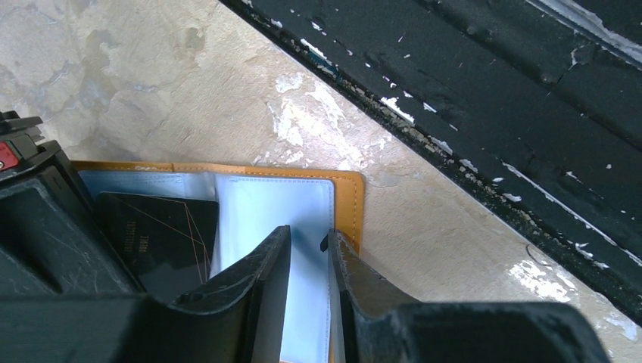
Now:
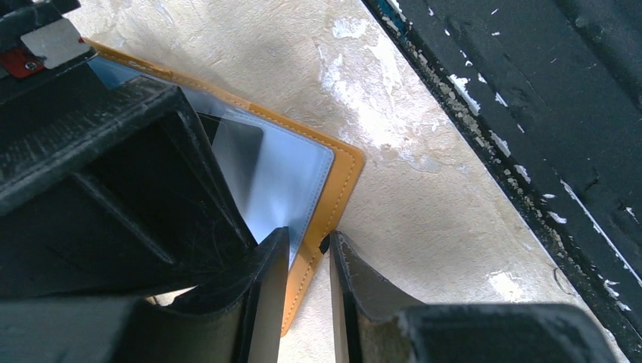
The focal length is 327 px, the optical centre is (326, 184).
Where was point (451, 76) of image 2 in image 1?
[382, 99]
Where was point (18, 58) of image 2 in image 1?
moved
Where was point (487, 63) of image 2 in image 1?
[408, 80]
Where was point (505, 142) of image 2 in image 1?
[444, 142]
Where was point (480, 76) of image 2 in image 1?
[405, 92]
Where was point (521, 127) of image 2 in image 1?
[453, 126]
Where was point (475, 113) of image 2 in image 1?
[412, 124]
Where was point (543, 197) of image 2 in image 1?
[493, 181]
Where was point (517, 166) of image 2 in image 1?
[462, 161]
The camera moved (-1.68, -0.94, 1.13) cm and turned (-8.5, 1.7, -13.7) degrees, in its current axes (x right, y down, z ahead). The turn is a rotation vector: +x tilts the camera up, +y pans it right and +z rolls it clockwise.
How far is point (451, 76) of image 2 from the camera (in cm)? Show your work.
In image 1: (382, 99)
Lens distortion: small
Without the rotation = (382, 99) rotated by (8.5, -1.7, 13.7) degrees = (400, 61)
Shift in x = 400 - 451 = -51 px
Pixels from centre = 400 - 326 = 74 px
Depth = (focal length · move right - pixels from centre · move ahead) / shift = (327 · (-1.68) - 74 · 1.13) / (-51) = (-549.36 - 83.62) / (-51) = -632.98 / (-51) = 12.4 cm
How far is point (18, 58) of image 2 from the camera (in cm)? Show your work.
In image 1: it moved, so can't triangulate
Estimated depth ≈ 10.2 cm
